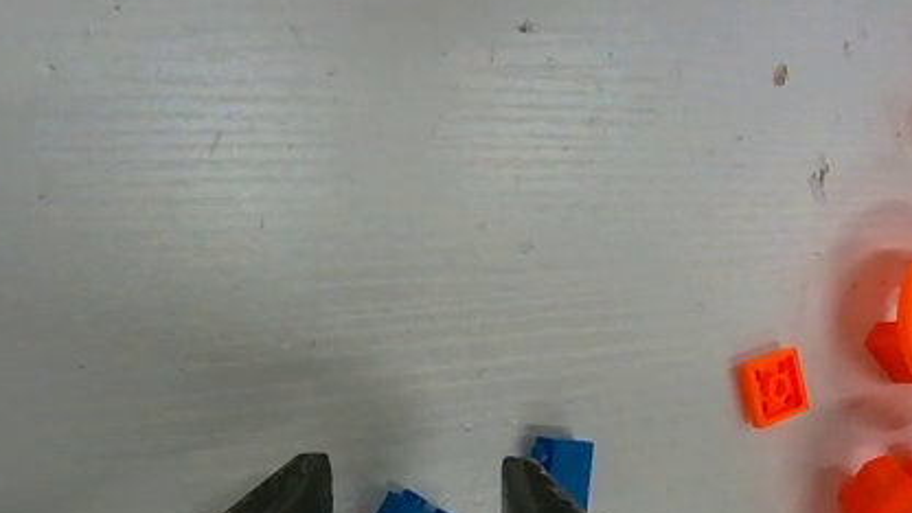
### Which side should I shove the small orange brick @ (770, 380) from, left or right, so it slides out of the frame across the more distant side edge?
right

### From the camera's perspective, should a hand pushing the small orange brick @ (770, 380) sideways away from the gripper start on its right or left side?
left

